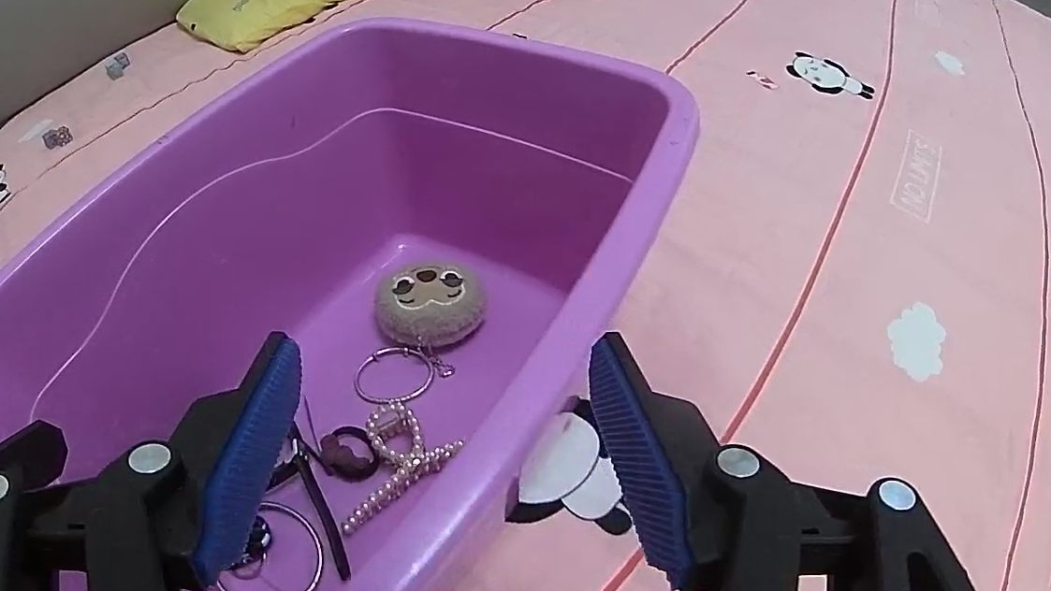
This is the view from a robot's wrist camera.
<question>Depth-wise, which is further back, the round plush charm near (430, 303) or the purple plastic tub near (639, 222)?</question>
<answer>the round plush charm</answer>
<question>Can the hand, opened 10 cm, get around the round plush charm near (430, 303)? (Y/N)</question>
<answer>Y</answer>
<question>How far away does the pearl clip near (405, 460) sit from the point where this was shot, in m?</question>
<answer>0.322 m</answer>
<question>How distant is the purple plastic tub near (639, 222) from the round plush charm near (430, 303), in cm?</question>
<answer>20.0 cm</answer>
